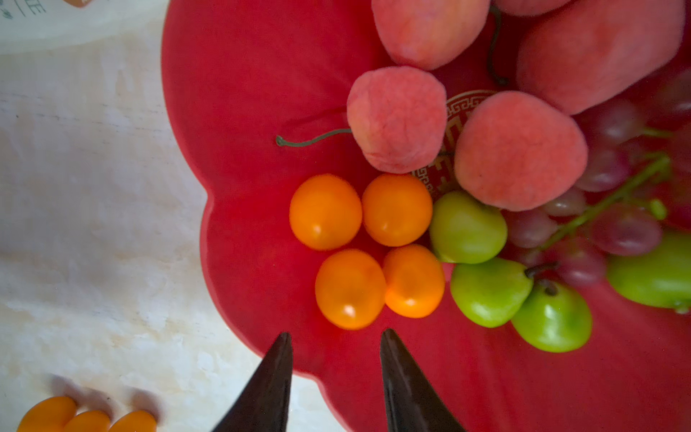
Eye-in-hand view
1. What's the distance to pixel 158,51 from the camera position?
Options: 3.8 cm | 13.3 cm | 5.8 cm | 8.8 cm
13.3 cm
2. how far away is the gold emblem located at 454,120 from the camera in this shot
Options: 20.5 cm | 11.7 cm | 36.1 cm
11.7 cm
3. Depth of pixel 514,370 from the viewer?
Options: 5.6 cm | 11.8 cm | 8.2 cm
11.8 cm
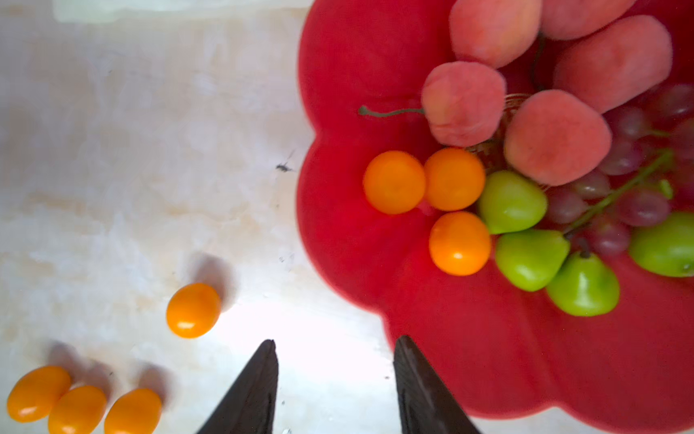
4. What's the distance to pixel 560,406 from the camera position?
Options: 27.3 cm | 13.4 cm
13.4 cm
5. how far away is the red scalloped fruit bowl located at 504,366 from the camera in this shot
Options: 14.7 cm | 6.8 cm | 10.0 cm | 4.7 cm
14.7 cm
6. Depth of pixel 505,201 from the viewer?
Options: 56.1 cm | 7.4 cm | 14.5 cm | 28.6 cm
14.5 cm
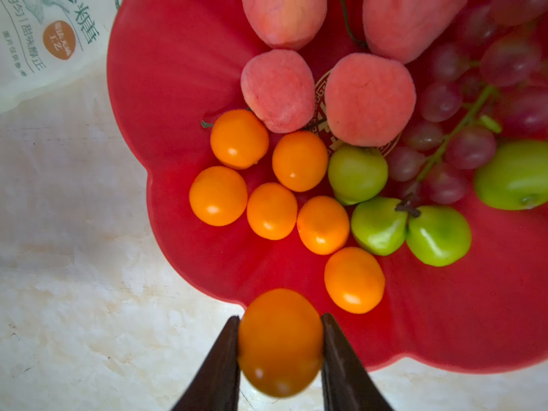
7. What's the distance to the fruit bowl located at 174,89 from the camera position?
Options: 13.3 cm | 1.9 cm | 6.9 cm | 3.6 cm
13.3 cm
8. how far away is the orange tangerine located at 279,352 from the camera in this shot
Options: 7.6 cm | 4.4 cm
7.6 cm
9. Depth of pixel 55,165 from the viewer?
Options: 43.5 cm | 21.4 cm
21.4 cm
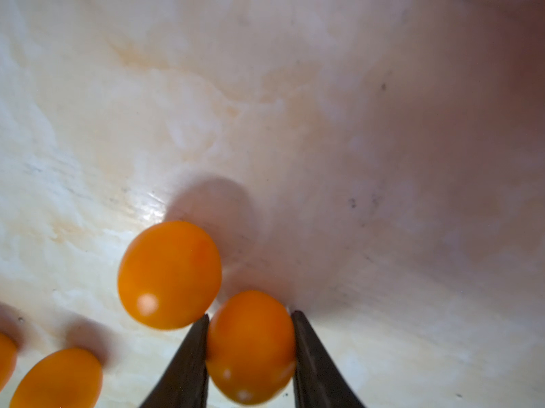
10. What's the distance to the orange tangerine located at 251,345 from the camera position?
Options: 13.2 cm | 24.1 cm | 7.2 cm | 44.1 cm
7.2 cm
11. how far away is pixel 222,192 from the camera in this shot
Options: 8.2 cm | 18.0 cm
8.2 cm
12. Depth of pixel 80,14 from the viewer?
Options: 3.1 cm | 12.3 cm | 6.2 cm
6.2 cm
